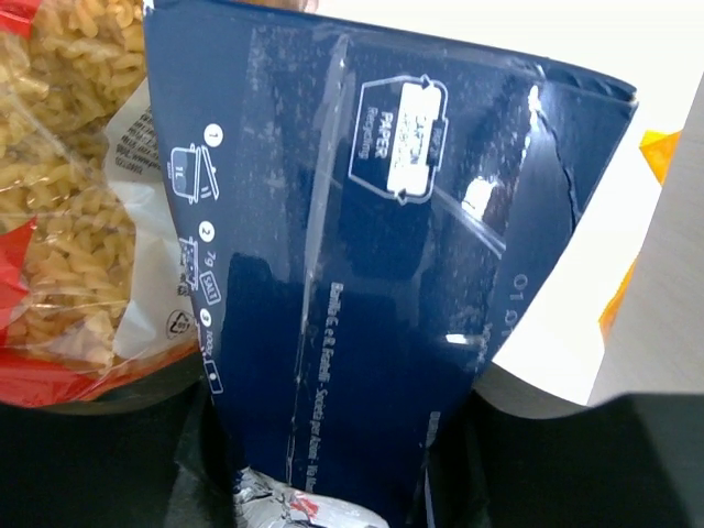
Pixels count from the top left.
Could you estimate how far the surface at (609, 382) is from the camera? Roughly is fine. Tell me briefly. Its depth is about 283 mm.
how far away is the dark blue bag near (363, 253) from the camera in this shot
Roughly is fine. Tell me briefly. I'd estimate 68 mm.
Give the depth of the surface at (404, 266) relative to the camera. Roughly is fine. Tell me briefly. I'd estimate 69 mm.
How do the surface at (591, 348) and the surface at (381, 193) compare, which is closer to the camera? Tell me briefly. The closer one is the surface at (381, 193).
